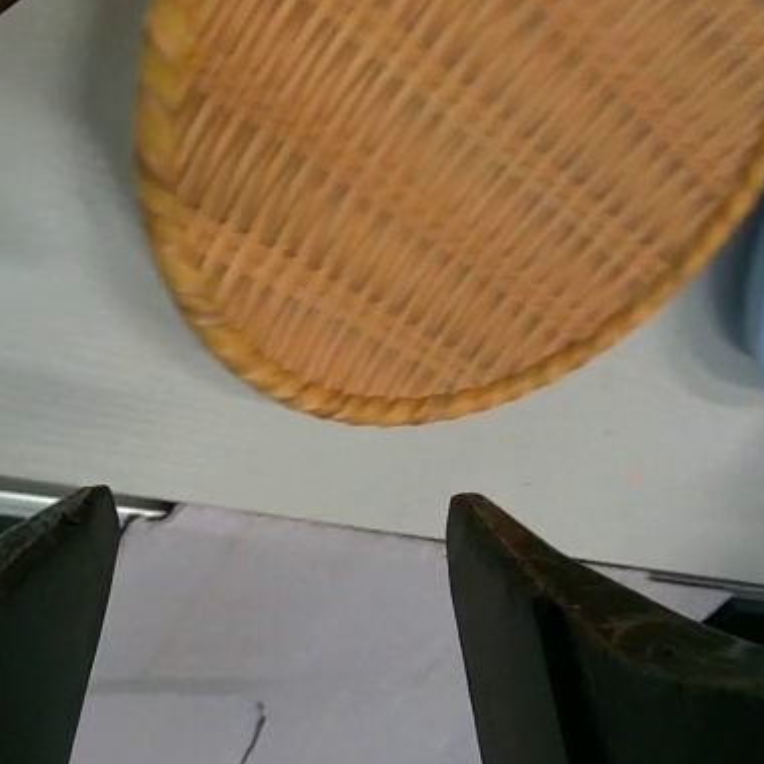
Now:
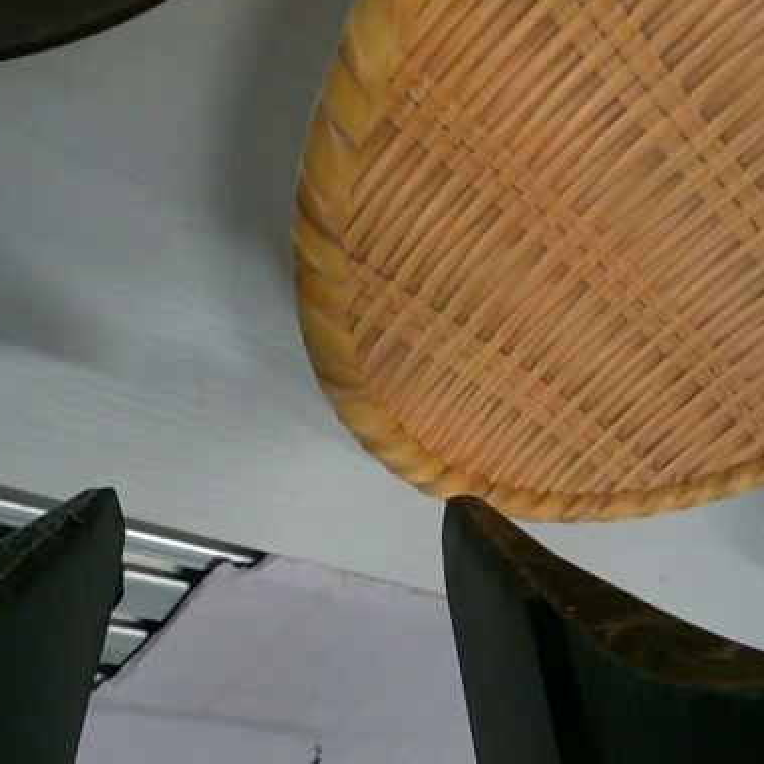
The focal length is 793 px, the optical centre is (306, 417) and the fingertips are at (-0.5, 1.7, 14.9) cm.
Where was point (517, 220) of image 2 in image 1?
[319, 164]
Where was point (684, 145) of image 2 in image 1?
[438, 92]
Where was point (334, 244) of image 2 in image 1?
[171, 192]
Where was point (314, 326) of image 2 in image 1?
[168, 264]
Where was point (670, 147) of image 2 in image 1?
[427, 94]
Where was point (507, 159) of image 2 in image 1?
[299, 114]
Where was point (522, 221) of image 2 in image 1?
[323, 165]
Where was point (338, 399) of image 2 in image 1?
[199, 326]
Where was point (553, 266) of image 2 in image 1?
[358, 201]
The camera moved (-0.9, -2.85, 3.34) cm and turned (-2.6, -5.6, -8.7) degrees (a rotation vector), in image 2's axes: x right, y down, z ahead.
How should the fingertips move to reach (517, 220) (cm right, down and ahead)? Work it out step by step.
Match in image 1: (319, 164)
Lens distortion: small
Corrected for the turn = (319, 164) rotated by (2.6, 5.6, 8.7) degrees = (439, 132)
Shift in y = 132 - 220 = -88 px
Pixels from centre = 132 - 417 = -285 px
Depth = (focal length * move down - pixels from centre * move ahead) / shift = (793 * (-2.85) - (-285) * 3.34) / (-88) = (-2260.05 - (-951.9)) / (-88) = -1308.15 / (-88) = 14.9 cm
Right of the camera = (x - centre x) * depth / focal length = (517 - 306) * 14.9 / 793 = 4.0 cm
Down from the camera = (y - centre y) * depth / focal length = (220 - 417) * 14.9 / 793 = -3.7 cm
From the fingertips = (right, down, depth) - fingertips = (4.0, -3.7, 14.9) - (-0.5, 1.7, 14.9) = (4.5, -5.4, 0.0) cm
Would the fingertips close on that exact spot? no
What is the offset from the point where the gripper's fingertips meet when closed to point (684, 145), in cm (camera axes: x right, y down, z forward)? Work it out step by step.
Match in image 1: (438, 92)
Lens distortion: small
Corrected for the turn = (438, 92) rotated by (2.6, 5.6, 8.7) degrees = (576, 72)
Shift in x = 576 - 684 = -108 px
Pixels from centre = 576 - 306 = 270 px
Depth = (focal length * move right - pixels from centre * move ahead) / shift = (793 * (-0.9) - 270 * 3.34) / (-108) = (-713.7 - 901.8) / (-108) = -1615.5 / (-108) = 15.0 cm
Right of the camera = (x - centre x) * depth / focal length = (684 - 306) * 15.0 / 793 = 7.2 cm
Down from the camera = (y - centre y) * depth / focal length = (145 - 417) * 15.0 / 793 = -5.1 cm
From the fingertips = (right, down, depth) - fingertips = (7.2, -5.1, 15.0) - (-0.5, 1.7, 14.9) = (7.7, -6.8, 0.1) cm
Would the fingertips close on that exact spot? no
